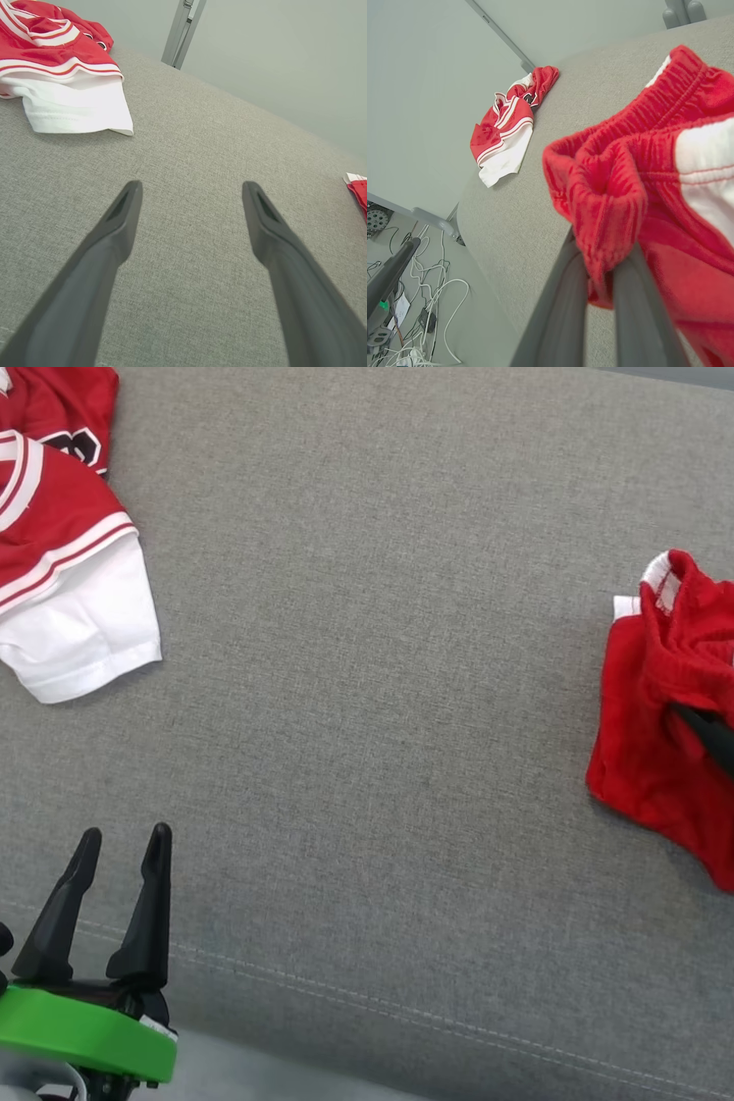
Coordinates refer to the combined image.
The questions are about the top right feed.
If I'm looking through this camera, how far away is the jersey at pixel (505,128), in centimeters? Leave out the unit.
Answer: 47.5
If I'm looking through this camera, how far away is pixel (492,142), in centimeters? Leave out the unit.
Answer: 50.7
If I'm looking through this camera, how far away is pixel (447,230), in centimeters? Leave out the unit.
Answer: 124.6
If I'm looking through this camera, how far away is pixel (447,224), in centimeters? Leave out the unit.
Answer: 125.8
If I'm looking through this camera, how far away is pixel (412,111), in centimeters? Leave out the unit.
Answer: 112.4
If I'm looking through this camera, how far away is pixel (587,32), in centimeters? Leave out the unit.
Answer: 86.0
